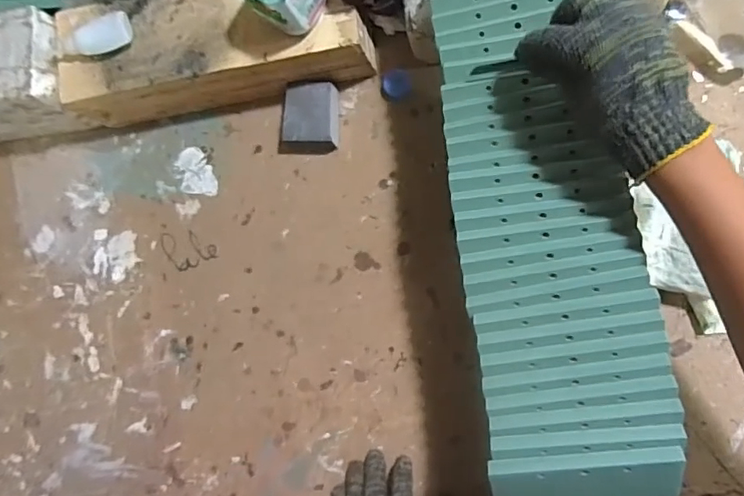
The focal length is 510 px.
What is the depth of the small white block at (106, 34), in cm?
54.4
